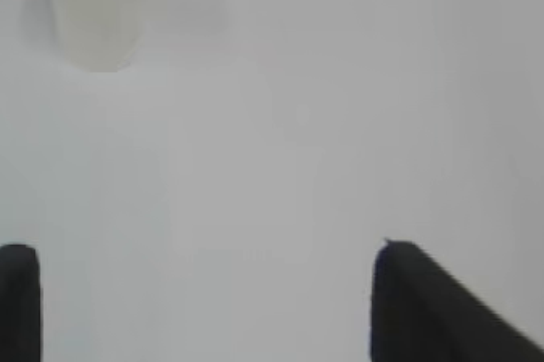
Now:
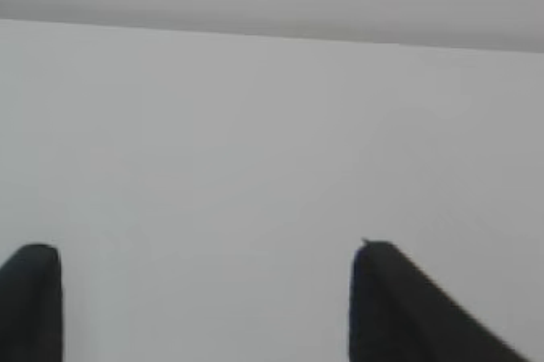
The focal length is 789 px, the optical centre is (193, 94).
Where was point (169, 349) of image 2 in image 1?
[273, 21]
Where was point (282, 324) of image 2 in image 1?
[341, 17]
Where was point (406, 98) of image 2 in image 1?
out of view
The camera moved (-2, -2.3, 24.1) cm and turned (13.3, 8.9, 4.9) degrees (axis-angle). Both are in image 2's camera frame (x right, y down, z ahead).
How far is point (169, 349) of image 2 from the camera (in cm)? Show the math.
In image 1: (273, 21)
Lens distortion: small
Corrected for the turn = (273, 21) rotated by (-13.3, -8.9, -4.9) degrees = (151, 204)
Shift in y = 204 - 349 = -145 px
Pixels from centre = 204 - 94 = 110 px
Depth = (focal length * move down - pixels from centre * move ahead) / shift = (789 * (-2.3) - 110 * 24.1) / (-145) = (-1814.7 - 2651) / (-145) = -4465.7 / (-145) = 30.8 cm
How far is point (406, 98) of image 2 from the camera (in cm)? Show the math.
In image 1: out of view, so can't triangulate
Depth ~ 50.3 cm
